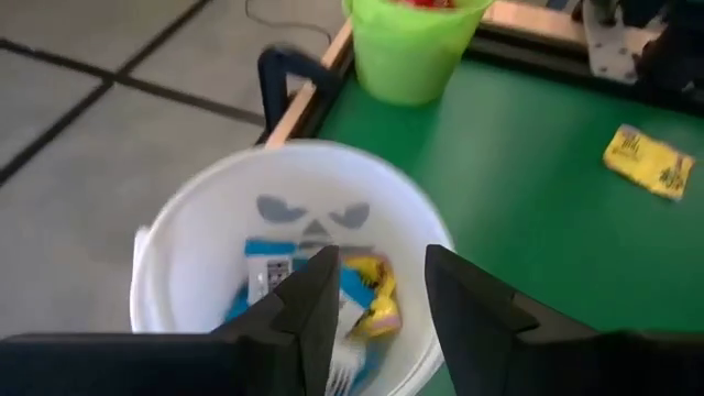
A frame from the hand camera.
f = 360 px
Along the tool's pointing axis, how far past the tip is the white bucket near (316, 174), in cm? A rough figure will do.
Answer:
I'd say 11 cm.
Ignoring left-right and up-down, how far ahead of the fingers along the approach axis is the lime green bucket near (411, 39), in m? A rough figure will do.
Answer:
0.25 m ahead.
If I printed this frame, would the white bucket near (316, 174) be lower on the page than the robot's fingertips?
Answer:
No.
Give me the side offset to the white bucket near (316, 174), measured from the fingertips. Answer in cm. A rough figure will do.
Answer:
It's 3 cm to the left.
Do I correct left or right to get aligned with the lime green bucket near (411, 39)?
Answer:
right
